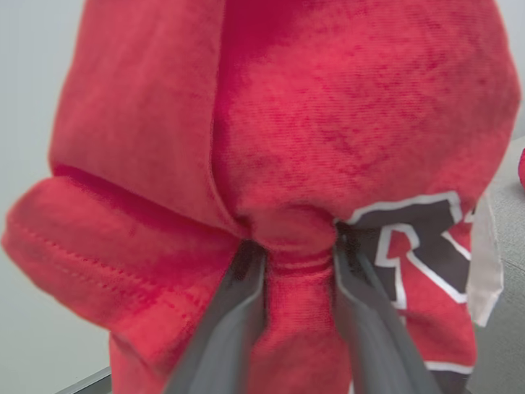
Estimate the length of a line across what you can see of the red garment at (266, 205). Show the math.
True size: about 12.6 cm
Edge pixels: (52, 169), (468, 240)
Size in pixels = sqrt((468 - 52)^2 + (240 - 169)^2) = 422 px
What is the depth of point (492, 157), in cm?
9.6
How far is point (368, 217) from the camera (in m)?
0.088
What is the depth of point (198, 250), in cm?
10.0
